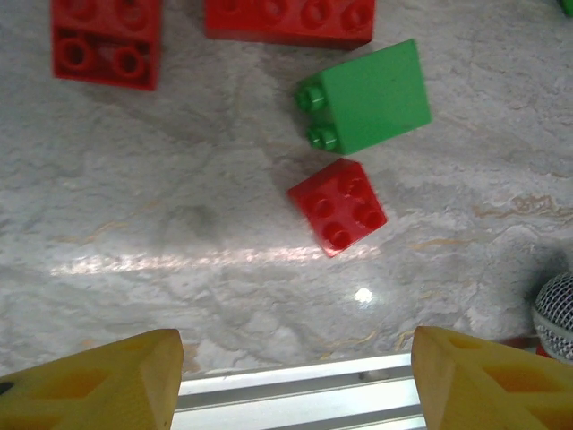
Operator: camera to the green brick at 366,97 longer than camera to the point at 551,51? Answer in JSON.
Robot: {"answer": false}
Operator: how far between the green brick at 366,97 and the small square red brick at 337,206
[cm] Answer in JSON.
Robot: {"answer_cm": 4.5}
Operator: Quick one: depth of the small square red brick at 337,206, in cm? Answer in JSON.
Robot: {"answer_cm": 14.8}
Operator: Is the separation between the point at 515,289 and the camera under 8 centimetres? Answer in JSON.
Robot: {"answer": false}
